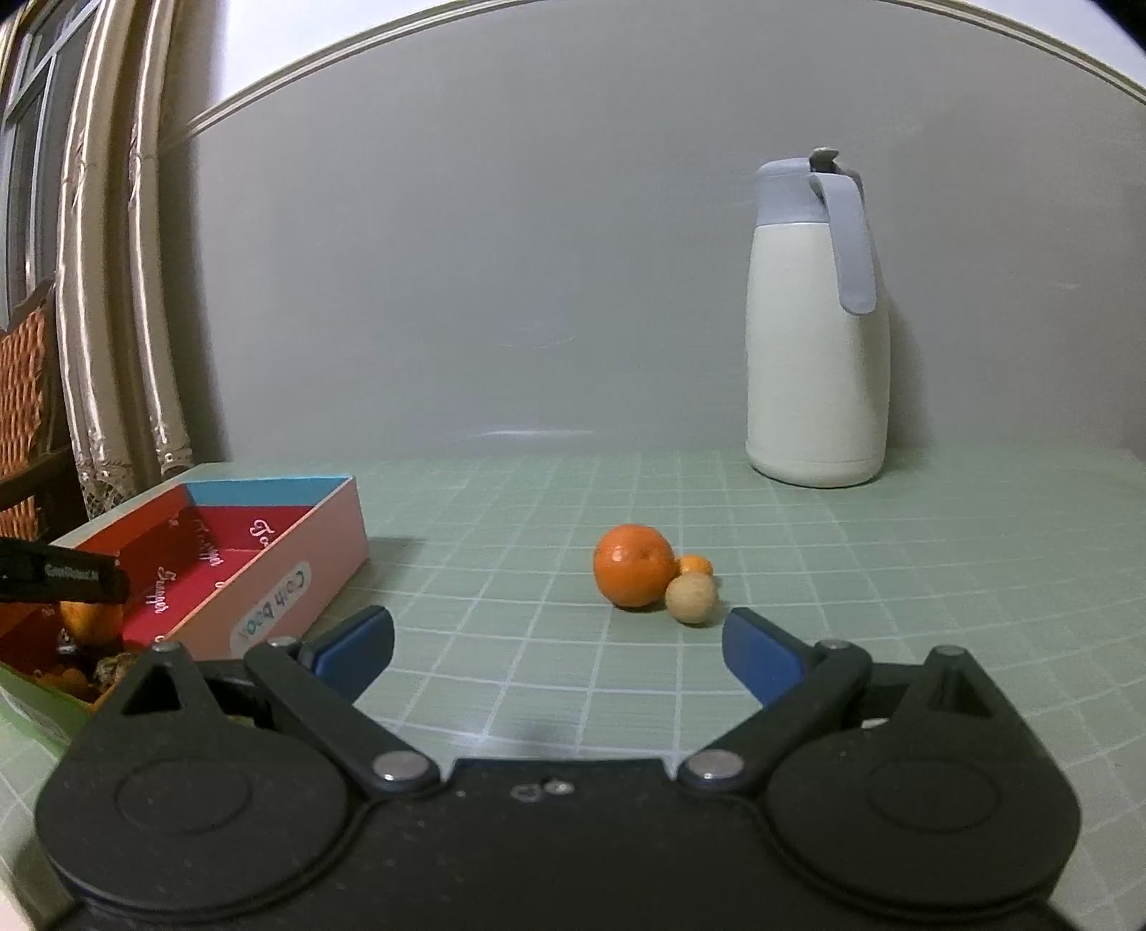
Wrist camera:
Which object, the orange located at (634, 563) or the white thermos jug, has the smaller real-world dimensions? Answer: The orange
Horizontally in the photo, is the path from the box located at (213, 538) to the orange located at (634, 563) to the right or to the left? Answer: Right
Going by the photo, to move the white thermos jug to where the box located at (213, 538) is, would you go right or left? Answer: Left
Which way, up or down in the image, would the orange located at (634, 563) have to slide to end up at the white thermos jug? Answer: Up
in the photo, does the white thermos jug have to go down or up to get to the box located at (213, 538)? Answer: Down
